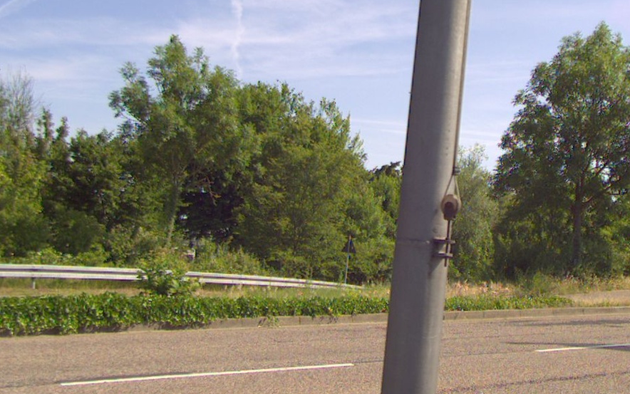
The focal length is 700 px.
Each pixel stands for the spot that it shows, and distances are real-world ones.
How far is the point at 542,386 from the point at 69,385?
14.4 ft

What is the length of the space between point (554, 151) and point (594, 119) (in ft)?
4.60

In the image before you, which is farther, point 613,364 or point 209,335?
point 209,335

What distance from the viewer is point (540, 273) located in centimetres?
1830

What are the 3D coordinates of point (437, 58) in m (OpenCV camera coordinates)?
(0.43, -0.46, 2.46)

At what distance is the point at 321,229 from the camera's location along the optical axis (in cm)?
3430

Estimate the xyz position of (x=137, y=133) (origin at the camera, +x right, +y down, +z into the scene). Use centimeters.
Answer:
(-565, -190, 2301)

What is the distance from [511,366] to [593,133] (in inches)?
544

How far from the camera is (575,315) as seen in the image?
1385 cm

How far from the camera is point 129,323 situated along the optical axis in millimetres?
10029

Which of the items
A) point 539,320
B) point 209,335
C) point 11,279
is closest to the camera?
point 209,335

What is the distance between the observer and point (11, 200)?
20441mm

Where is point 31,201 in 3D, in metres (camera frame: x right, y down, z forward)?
(-9.38, 0.21, 23.85)

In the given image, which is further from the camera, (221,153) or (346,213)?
(346,213)

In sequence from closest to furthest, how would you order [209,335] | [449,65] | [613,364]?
[449,65] → [613,364] → [209,335]

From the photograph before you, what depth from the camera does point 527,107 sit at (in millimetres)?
22048

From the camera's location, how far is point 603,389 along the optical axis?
254 inches

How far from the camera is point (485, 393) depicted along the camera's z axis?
20.3 ft

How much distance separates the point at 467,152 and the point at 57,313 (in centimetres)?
4787

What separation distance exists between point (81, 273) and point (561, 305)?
493 inches

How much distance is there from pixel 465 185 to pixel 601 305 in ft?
123

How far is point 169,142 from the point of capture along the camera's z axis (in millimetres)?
21876

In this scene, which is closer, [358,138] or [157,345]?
[157,345]
